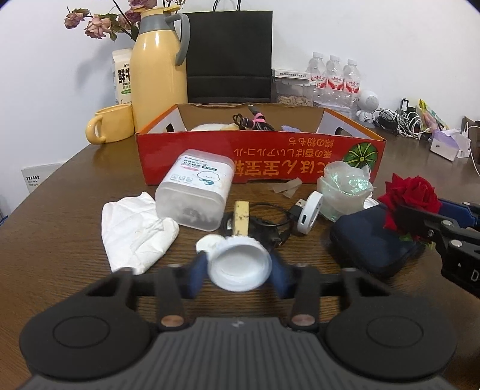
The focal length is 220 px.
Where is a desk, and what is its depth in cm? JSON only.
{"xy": [60, 195], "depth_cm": 26.2}
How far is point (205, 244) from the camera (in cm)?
18.3
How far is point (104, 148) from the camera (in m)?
0.425
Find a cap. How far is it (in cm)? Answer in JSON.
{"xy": [240, 267], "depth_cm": 13.9}
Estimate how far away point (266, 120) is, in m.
0.453
